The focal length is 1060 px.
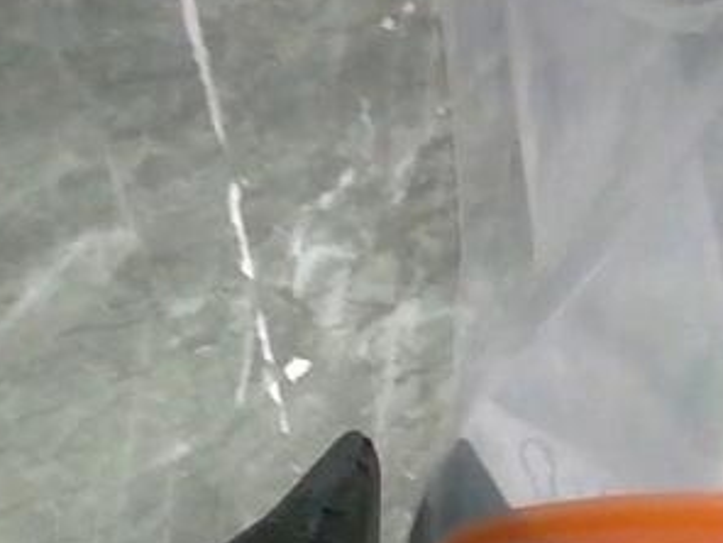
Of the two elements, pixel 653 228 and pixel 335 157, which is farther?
pixel 653 228

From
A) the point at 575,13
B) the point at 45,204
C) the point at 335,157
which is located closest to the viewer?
the point at 45,204

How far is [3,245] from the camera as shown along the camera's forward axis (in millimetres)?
308

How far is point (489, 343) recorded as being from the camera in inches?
15.31

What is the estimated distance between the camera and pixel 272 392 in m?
0.348

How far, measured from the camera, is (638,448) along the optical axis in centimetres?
40.9

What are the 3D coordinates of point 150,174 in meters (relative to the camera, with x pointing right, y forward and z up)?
(-0.063, 0.328, 0.029)

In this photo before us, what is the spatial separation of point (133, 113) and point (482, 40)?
13.3 cm

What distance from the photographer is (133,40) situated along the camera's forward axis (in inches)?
12.81

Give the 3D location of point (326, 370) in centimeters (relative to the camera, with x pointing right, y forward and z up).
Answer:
(-1.1, 35.7, -3.4)

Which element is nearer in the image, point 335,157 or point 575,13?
point 335,157

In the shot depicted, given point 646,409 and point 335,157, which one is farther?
point 646,409

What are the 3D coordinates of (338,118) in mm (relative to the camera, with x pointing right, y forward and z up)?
(-7, 359, 51)

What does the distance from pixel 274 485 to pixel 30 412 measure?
3.25 inches

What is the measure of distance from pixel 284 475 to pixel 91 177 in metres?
0.114

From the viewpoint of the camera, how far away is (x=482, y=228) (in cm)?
38.8

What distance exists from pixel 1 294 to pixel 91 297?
1.00 inches

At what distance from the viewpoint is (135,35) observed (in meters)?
0.325

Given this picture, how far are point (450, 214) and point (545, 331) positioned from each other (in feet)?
0.196

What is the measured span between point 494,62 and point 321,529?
0.307 meters

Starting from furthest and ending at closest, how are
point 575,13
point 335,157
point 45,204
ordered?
point 575,13 → point 335,157 → point 45,204

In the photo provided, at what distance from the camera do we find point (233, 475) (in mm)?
342

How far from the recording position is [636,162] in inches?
16.45
